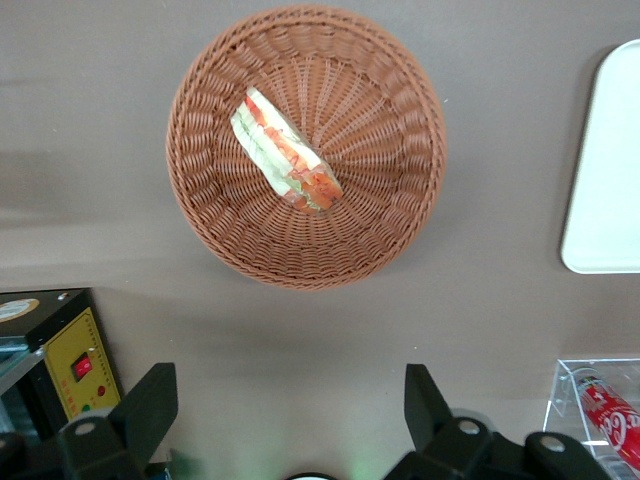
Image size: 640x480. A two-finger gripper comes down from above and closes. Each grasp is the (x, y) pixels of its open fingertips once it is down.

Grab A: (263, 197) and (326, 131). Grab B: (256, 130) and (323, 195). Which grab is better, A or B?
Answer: A

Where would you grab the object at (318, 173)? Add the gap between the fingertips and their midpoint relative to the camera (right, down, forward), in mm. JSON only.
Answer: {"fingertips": [[263, 197], [321, 127]], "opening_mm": 85, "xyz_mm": [-29, -76, 359]}

